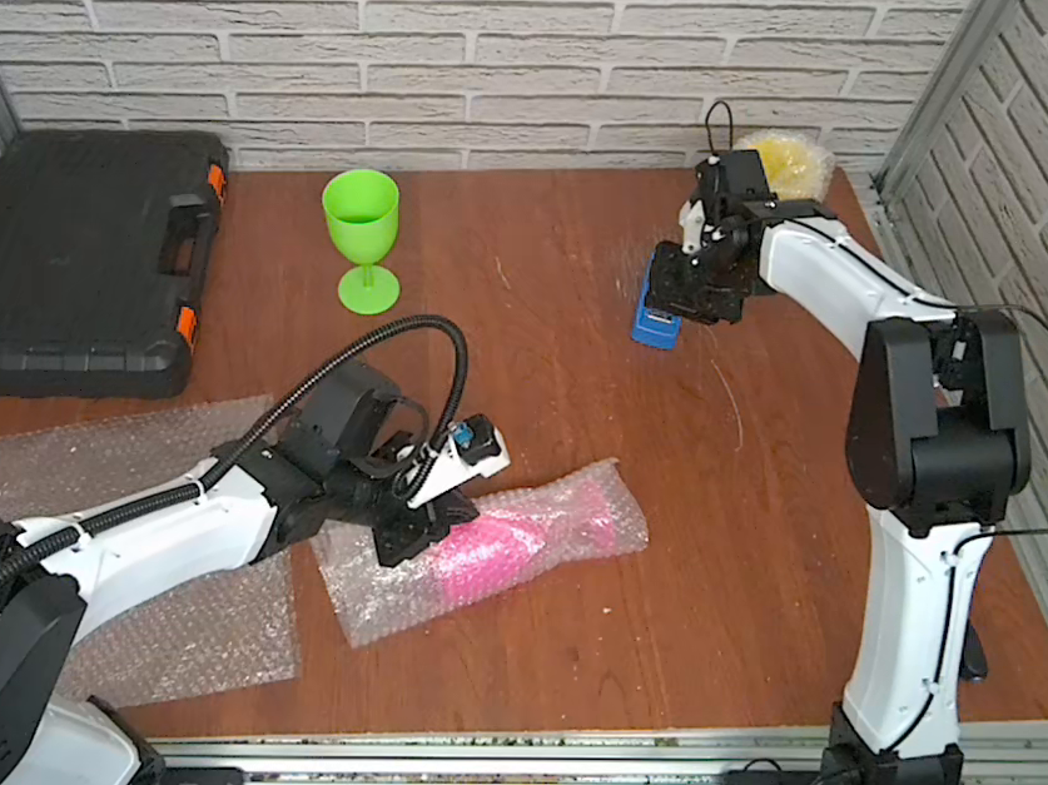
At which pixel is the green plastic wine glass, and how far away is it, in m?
(361, 204), 1.009 m
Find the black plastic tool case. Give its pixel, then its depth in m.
(79, 263), 1.033 m
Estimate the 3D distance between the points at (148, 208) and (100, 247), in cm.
7.5
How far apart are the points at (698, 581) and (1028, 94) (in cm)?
64.9
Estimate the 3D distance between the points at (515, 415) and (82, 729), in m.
0.553
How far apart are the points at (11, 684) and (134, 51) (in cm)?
84.6
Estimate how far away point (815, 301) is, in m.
0.697
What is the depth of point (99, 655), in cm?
83.3
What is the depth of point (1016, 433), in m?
0.580
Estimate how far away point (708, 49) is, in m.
1.117
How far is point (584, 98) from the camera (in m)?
1.175
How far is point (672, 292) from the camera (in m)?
0.939
